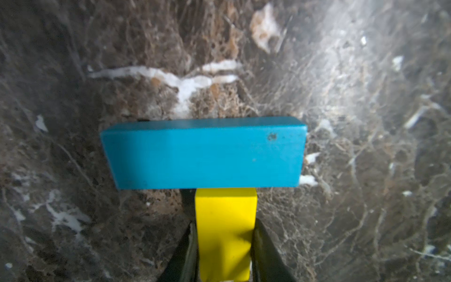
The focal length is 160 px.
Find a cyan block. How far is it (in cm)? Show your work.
Position in the image: (246, 152)
Edges: (106, 155), (303, 151)
Size in the image = √((303 − 106)² + (155 − 151)²) = 197 px
True size ≈ 8.9 cm
Depth = focal length × true size ÷ size in the image = 160 × 8.9 ÷ 197 = 7.2 cm
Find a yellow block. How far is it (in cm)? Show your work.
Position in the image: (226, 207)
Edges: (197, 235), (252, 234)
Size in the image = √((252 − 197)² + (235 − 234)²) = 55 px
True size ≈ 2.8 cm
Depth = focal length × true size ÷ size in the image = 160 × 2.8 ÷ 55 = 8.1 cm
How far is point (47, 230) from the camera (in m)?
0.11
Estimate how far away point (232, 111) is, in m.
0.08
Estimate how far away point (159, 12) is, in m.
0.07
